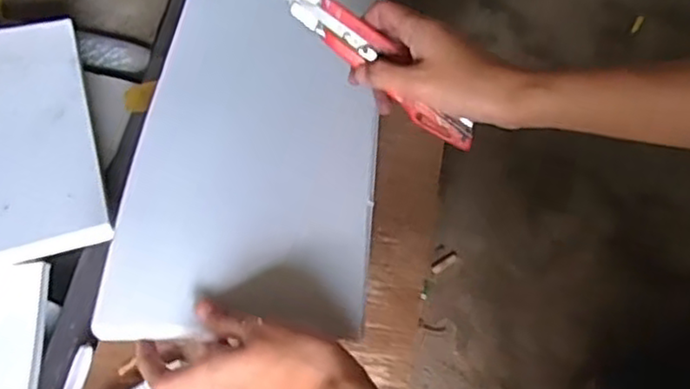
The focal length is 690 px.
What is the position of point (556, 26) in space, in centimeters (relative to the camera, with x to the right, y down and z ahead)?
(21.6, -17.1, 68.7)

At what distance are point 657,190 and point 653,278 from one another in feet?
0.29

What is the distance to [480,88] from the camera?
401 mm

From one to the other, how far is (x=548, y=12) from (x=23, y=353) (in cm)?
56.6

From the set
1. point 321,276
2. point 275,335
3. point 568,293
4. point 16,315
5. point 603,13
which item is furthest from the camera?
point 603,13

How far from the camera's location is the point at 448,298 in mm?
589

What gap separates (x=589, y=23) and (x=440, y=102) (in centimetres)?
36.2

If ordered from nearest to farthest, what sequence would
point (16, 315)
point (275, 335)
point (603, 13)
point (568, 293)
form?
point (275, 335), point (16, 315), point (568, 293), point (603, 13)

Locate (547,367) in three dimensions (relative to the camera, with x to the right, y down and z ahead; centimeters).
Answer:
(16.7, 14.1, 56.3)

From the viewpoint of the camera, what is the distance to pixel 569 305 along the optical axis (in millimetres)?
587

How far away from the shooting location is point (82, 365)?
497 mm

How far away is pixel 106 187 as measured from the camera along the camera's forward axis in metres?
0.55

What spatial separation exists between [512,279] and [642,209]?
146 mm

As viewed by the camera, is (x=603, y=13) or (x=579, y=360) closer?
(x=579, y=360)

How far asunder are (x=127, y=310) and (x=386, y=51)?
228 mm

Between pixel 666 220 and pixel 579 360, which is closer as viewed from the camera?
pixel 579 360

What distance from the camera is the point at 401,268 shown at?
522mm

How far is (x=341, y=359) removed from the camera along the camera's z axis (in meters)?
0.36

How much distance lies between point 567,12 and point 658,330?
12.89 inches

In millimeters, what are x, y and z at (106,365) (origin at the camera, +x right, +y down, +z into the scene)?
(-167, 120, 493)

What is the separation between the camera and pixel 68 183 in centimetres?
53.9

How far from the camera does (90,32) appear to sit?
69.3 centimetres

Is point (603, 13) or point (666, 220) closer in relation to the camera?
point (666, 220)
